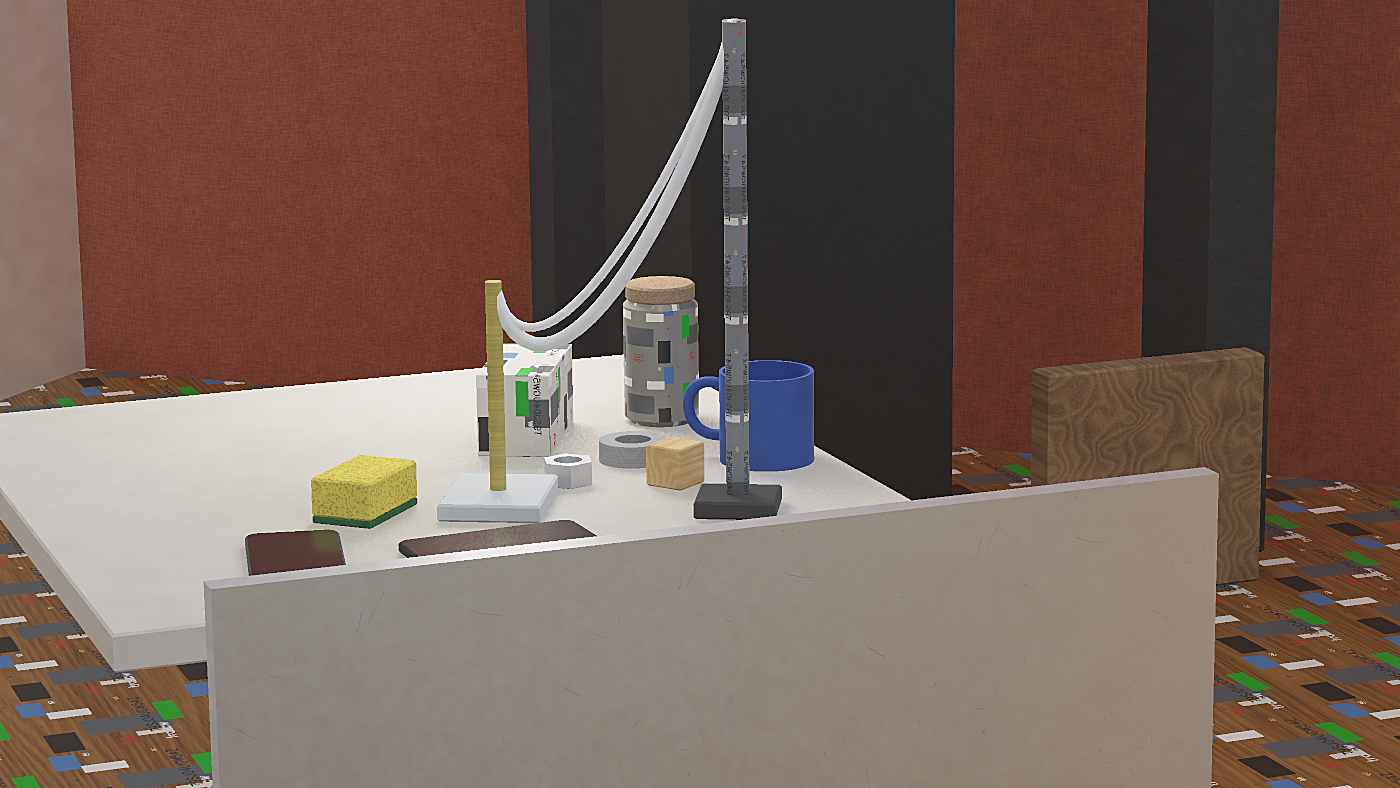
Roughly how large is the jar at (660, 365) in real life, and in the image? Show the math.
Actual span ≈ 13.7 cm
Opposite edges: (660, 276), (660, 426)
Apparent span = 426 − 276 = 150 px
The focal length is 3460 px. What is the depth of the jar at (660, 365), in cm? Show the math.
Distance = focal length × actual span / apparent span = 3460 × 13.7 / 150 = 316.0 cm
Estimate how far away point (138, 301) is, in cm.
625.6
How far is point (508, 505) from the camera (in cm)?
284.4
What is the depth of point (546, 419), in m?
3.051
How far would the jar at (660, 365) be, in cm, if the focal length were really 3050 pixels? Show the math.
Distance = focal length × actual span / apparent span = 3050 × 13.7 / 150 = 278.6 cm
